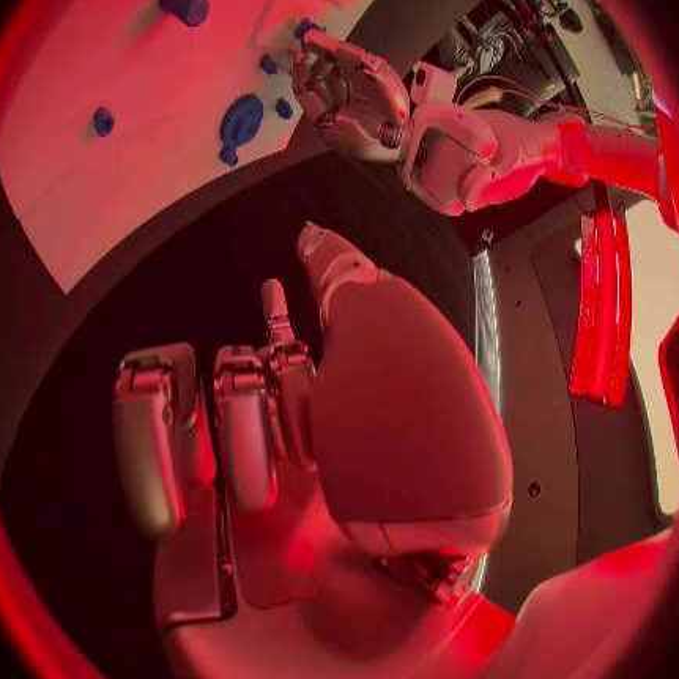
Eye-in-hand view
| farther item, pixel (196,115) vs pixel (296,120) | Pixel (296,120). |
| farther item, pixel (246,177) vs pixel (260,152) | Pixel (246,177). |
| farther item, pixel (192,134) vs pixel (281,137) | Pixel (281,137). |
